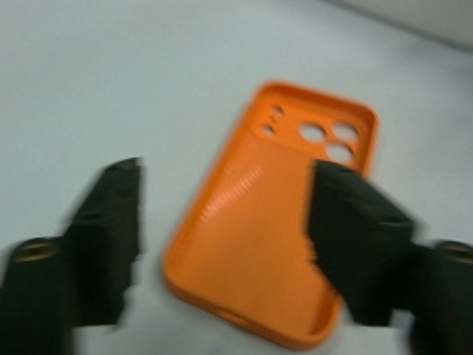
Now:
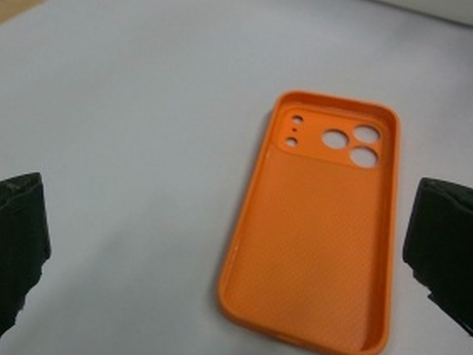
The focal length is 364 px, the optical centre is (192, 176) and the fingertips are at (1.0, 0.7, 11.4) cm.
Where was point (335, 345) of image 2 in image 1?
[280, 327]
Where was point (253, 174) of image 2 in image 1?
[221, 153]
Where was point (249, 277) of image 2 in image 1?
[201, 252]
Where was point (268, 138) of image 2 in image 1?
[244, 123]
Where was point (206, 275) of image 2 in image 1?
[157, 247]
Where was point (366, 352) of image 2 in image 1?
[312, 337]
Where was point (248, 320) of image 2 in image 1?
[192, 293]
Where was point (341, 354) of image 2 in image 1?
[286, 338]
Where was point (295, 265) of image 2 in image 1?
[251, 245]
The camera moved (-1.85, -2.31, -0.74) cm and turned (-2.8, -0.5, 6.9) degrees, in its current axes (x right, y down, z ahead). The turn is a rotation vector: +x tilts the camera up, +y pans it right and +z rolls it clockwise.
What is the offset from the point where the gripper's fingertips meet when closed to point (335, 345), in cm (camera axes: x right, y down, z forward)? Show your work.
In image 1: (280, 327)
Lens distortion: small
Without the rotation = (280, 327) rotated by (2.8, 0.5, -6.9) degrees = (298, 295)
Disparity in y = 295 - 345 = -50 px
Pixels from centre = 295 - 176 = 119 px
Depth = (focal length * move down - pixels from centre * move ahead) / disparity = (364 * (-2.31) - 119 * (-0.74)) / (-50) = (-840.84 - (-88.06)) / (-50) = -752.78 / (-50) = 15.1 cm
Right of the camera = (x - centre x) * depth / focal length = (335 - 192) * 15.1 / 364 = 5.9 cm
Down from the camera = (y - centre y) * depth / focal length = (345 - 176) * 15.1 / 364 = 7.0 cm
Offset = (right, down, depth) - fingertips = (5.9, 7.0, 15.1) - (1.0, 0.7, 11.4) = (4.9, 6.3, 3.7) cm
Would closing now pinch that exact spot? no
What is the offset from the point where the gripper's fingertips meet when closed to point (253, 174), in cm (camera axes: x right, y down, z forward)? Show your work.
In image 1: (221, 153)
Lens distortion: small
Without the rotation = (221, 153) rotated by (2.8, 0.5, -6.9) degrees = (220, 132)
Disparity in y = 132 - 174 = -42 px
Pixels from centre = 132 - 176 = -44 px
Depth = (focal length * move down - pixels from centre * move ahead) / disparity = (364 * (-2.31) - (-44) * (-0.74)) / (-42) = (-840.84 - 32.56) / (-42) = -873.4 / (-42) = 20.8 cm
Right of the camera = (x - centre x) * depth / focal length = (253 - 192) * 20.8 / 364 = 3.5 cm
Down from the camera = (y - centre y) * depth / focal length = (174 - 176) * 20.8 / 364 = -0.1 cm
Offset = (right, down, depth) - fingertips = (3.5, -0.1, 20.8) - (1.0, 0.7, 11.4) = (2.5, -0.8, 9.4) cm
Would closing now pinch that exact spot? no
